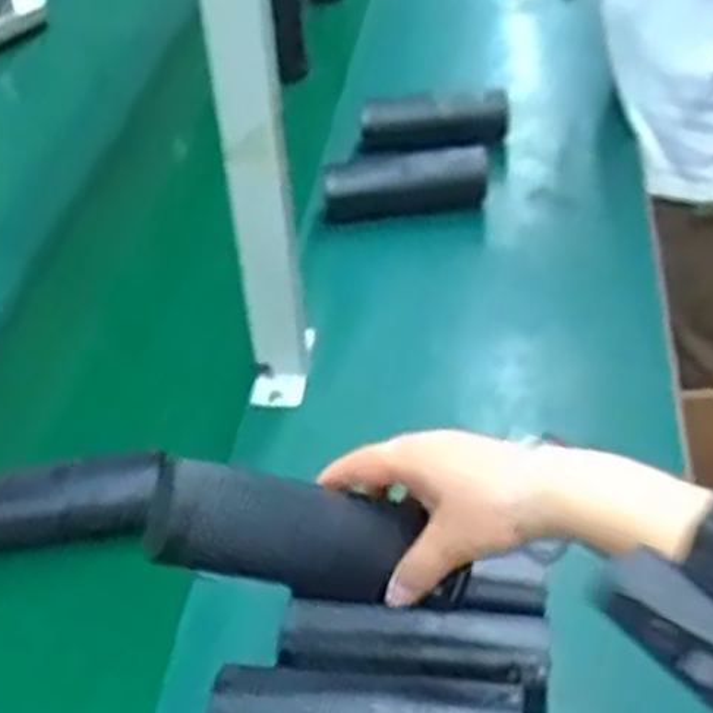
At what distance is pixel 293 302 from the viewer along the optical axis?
917mm

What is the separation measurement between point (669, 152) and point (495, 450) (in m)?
0.819

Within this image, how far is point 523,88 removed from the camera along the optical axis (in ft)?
5.693

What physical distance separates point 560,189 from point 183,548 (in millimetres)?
731

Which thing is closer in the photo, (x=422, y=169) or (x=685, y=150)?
(x=422, y=169)

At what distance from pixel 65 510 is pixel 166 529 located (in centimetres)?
26.4

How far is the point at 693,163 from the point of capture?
1.262m

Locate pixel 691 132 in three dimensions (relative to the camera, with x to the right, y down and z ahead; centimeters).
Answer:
(37.5, -25.1, 124.3)

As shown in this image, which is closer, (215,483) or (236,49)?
(215,483)

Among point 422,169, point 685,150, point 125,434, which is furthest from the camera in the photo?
point 685,150

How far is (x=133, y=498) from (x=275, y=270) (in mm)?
216

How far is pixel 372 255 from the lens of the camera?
1.104 metres

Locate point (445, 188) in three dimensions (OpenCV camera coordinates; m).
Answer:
(0.092, -0.173, 1.151)

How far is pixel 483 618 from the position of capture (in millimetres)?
678

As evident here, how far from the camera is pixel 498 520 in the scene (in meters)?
0.517

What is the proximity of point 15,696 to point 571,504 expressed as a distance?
23.49 inches

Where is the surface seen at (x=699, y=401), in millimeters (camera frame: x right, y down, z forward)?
(428, 57, 1393)

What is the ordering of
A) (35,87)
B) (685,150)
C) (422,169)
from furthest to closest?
(35,87) > (685,150) > (422,169)

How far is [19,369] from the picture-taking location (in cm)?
93.8

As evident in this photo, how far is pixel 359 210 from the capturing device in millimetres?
1160

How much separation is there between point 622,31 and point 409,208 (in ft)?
1.087

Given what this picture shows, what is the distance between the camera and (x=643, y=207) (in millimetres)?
1258

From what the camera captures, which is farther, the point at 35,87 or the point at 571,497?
the point at 35,87
